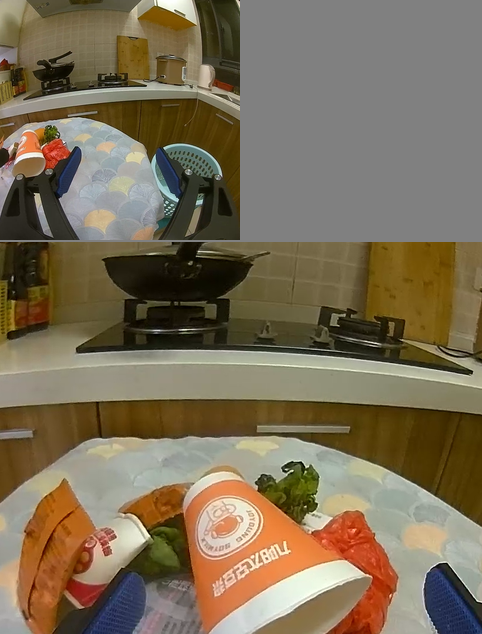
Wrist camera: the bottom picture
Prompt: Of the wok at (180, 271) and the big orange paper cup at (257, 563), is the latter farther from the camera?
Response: No

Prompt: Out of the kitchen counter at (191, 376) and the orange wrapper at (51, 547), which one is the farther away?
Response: kitchen counter

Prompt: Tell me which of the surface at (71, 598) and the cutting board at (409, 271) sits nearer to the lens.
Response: surface at (71, 598)

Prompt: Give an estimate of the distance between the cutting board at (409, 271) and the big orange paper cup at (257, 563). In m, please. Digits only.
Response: 1.088

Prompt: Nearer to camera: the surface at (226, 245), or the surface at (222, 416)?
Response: surface at (222, 416)

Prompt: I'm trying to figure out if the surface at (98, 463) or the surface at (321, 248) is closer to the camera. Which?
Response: surface at (98, 463)

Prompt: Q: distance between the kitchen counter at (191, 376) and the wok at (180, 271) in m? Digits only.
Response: 0.234

